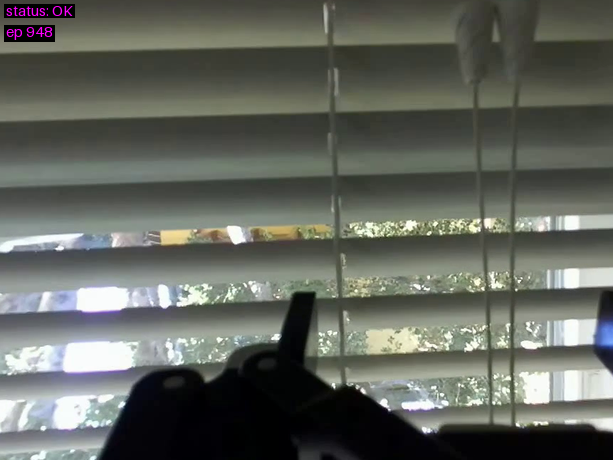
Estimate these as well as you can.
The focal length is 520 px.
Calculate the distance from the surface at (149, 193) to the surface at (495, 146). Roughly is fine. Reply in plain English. ~11 centimetres
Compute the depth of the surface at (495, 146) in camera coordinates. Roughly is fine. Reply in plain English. I'd say 16 centimetres.
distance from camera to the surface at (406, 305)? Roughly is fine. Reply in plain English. It's 18 centimetres away.
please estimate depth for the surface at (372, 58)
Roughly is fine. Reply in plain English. Somewhere near 16 centimetres.
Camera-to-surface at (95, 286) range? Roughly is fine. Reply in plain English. Roughly 18 centimetres from the viewpoint.
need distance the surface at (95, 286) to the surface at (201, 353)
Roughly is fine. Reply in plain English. It's about 4 centimetres.
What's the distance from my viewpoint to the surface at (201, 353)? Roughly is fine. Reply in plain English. Roughly 19 centimetres from the viewpoint.
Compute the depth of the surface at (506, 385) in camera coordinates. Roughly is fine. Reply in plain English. 18 centimetres or so.
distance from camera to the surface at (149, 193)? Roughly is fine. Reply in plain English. 18 centimetres, roughly.
